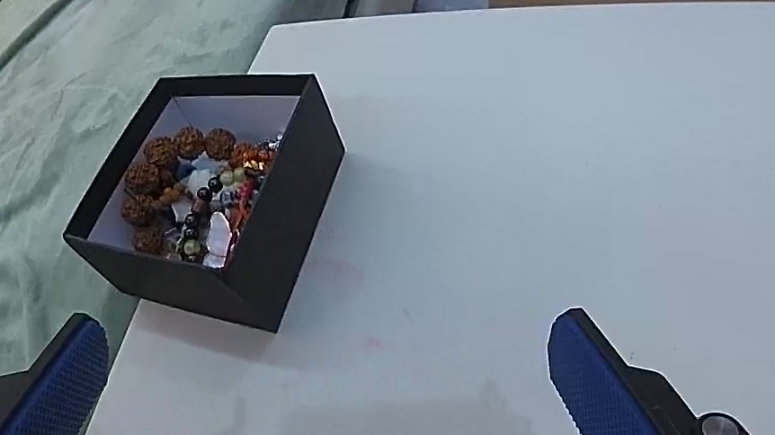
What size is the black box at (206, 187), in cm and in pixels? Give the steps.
Real size ≈ 12.5 cm
Opposite edges: (162, 303), (249, 75)
Size in pixels = √((249 − 162)² + (303 − 75)²) = 244 px
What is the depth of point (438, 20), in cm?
36.3
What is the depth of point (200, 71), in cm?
42.0
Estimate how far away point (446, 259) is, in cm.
24.8
